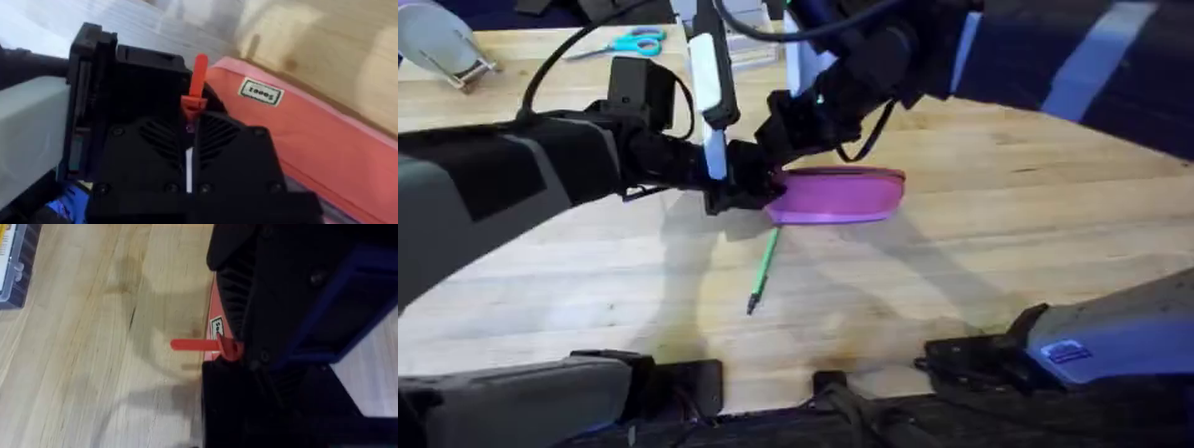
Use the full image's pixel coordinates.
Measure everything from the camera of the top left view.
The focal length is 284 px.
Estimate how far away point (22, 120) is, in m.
0.139
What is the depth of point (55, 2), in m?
0.375
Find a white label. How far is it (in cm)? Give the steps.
Location: (259, 91)
Edges: (240, 85), (281, 98)
Apparent size = √((281 - 240)² + (98 - 85)²) = 43 px
True size ≈ 3.8 cm
Depth = focal length × true size / apparent size = 284 × 3.8 / 43 = 25.1 cm
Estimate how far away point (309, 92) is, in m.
0.282
